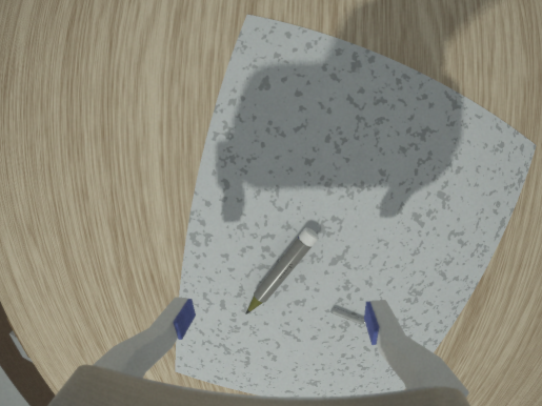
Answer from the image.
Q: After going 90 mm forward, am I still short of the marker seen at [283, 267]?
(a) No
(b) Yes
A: (a)
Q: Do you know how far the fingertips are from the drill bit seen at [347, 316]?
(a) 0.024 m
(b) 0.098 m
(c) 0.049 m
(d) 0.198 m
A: (b)
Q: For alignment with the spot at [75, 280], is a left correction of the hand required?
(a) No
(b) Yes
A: (b)
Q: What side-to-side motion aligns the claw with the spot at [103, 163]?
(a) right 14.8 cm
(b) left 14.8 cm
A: (b)
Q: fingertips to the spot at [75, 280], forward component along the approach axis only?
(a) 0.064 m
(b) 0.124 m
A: (a)
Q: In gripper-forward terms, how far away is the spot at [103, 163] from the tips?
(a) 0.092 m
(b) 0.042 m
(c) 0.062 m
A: (c)
